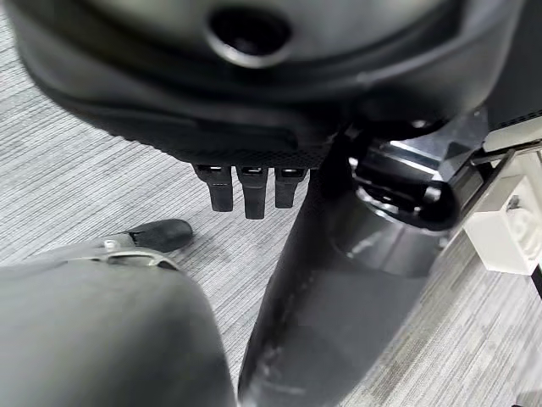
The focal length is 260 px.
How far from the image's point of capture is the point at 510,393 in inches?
41.32

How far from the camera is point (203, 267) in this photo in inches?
24.52

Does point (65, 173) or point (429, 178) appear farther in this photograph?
point (65, 173)

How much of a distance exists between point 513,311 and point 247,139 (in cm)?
149.0

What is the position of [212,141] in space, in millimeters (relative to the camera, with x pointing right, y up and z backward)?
(-20, 20, -72)

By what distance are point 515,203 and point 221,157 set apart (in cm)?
101.4

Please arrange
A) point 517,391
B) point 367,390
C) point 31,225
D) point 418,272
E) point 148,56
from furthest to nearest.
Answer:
point 517,391
point 367,390
point 31,225
point 418,272
point 148,56

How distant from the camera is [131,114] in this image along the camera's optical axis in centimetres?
6.1

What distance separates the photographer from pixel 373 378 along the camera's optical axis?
0.764 metres

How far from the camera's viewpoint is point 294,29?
0.046 m

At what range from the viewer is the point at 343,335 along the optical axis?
85 millimetres

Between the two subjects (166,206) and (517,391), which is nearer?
(166,206)

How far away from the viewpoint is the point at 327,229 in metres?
0.074

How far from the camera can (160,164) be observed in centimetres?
59.2

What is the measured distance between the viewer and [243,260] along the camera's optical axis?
65.7 centimetres

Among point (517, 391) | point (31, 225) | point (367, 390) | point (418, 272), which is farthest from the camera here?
point (517, 391)

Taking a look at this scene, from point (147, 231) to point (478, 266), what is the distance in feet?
3.697

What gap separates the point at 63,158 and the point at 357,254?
67.2 cm

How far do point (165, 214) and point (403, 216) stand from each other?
60.9cm

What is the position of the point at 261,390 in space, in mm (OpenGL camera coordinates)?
(-9, -76, -111)

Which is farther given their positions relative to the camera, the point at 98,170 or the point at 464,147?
the point at 98,170

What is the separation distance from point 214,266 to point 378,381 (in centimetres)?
60.8

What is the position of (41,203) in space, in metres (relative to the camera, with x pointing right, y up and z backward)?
(-0.490, 0.020, -0.519)
